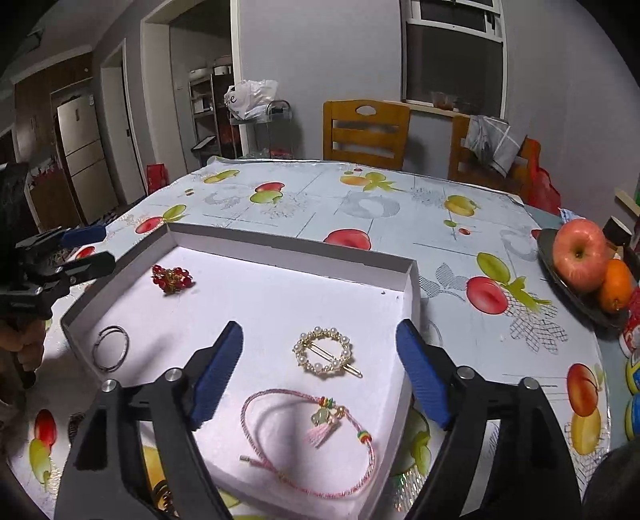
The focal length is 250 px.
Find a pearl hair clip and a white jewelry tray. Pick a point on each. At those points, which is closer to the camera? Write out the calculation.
Pearl hair clip: pixel (339, 363), depth ≈ 16.0 cm
White jewelry tray: pixel (279, 286), depth ≈ 22.6 cm
Depths: 16.0 < 22.6
Closer to the camera: pearl hair clip
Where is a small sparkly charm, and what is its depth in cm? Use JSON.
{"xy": [172, 280], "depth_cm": 21.8}
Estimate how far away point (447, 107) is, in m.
0.871
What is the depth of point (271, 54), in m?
0.982
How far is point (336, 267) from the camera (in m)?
0.222
